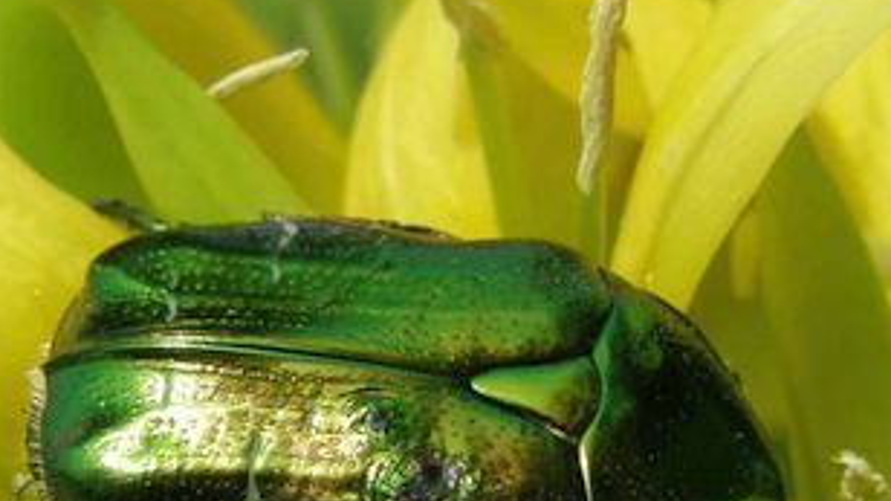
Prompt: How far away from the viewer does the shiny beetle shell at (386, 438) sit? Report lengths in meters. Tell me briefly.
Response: The distance from the camera to the shiny beetle shell at (386, 438) is 0.108 m.

